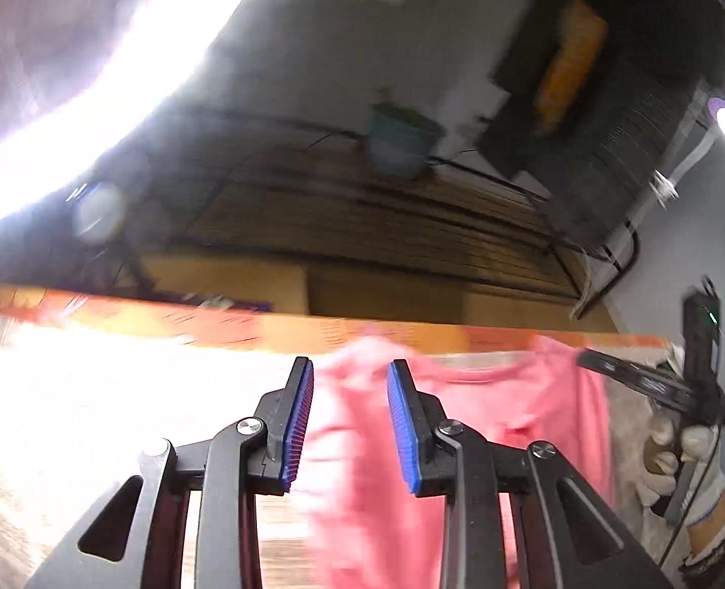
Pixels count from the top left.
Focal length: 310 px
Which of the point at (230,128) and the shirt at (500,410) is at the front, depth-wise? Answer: the shirt at (500,410)
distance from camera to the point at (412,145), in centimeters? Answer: 50.4 cm
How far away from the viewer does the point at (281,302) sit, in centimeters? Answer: 45.7 cm
